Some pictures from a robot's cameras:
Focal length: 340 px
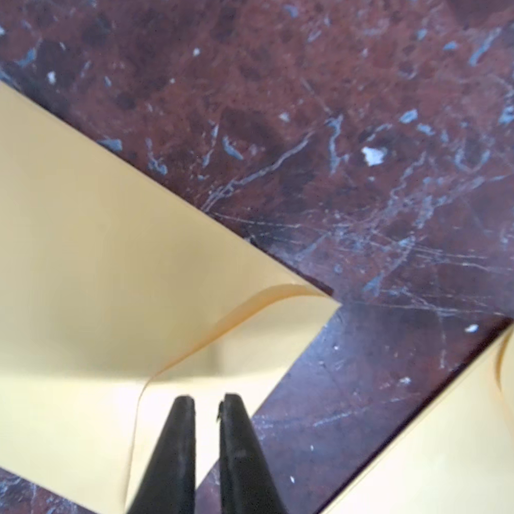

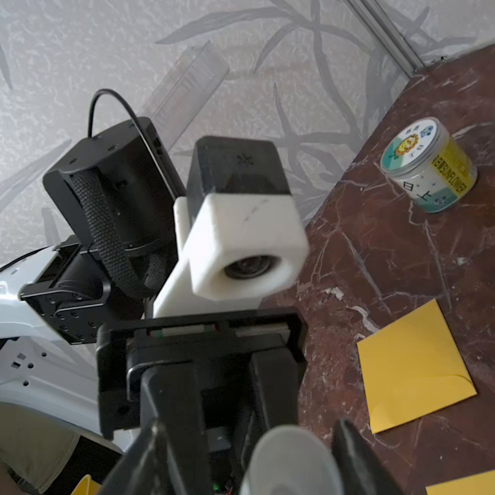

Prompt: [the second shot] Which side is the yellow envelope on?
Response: Right.

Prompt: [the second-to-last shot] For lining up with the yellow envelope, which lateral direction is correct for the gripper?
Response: Left.

